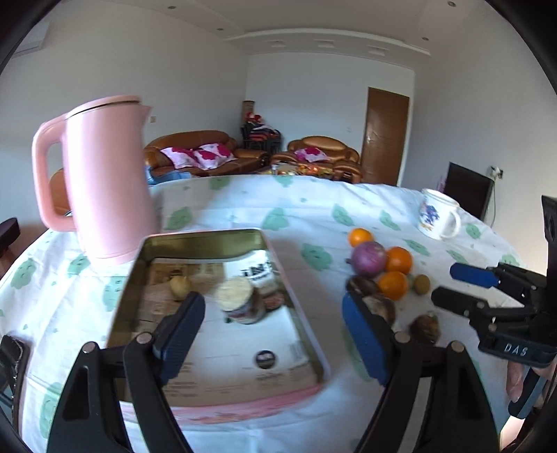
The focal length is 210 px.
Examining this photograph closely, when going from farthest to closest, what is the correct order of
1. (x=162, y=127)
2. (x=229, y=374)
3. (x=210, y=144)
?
(x=210, y=144), (x=162, y=127), (x=229, y=374)

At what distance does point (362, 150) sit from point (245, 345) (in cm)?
442.1

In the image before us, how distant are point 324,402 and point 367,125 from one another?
4.50 meters

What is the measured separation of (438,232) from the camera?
375mm

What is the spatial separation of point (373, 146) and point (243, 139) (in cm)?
268.0

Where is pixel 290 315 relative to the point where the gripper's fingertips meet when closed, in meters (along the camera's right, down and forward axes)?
(0.016, 0.032, 0.047)

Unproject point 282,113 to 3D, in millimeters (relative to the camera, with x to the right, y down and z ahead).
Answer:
(216, -2591, 3887)

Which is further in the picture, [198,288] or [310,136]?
[310,136]

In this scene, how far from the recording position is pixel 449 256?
32.1 cm

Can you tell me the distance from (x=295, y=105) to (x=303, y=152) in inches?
53.52

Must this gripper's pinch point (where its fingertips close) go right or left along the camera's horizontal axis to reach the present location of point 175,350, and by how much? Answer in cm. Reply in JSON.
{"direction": "left", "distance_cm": 3.8}

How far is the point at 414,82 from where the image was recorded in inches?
104.34

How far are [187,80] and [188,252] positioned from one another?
3.46 m

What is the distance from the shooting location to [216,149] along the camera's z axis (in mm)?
2757

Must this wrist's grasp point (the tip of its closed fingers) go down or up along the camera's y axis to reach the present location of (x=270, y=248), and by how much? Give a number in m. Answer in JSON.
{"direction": "up", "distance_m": 0.024}

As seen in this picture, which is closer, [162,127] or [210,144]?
[162,127]

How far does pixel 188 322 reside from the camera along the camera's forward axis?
85 mm

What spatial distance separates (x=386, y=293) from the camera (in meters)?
0.21

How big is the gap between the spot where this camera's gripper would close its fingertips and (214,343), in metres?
0.09

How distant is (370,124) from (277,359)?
14.728ft

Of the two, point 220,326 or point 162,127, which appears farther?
point 162,127

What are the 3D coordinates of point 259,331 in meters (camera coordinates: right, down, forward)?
(-0.012, 0.086, 0.182)

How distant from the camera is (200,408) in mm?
86

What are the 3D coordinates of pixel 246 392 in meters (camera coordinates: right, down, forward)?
(-0.019, 0.117, 0.130)

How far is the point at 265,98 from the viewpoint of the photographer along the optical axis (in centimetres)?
384.2

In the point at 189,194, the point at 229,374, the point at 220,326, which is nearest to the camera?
the point at 229,374

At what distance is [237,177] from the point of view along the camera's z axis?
1.384 ft
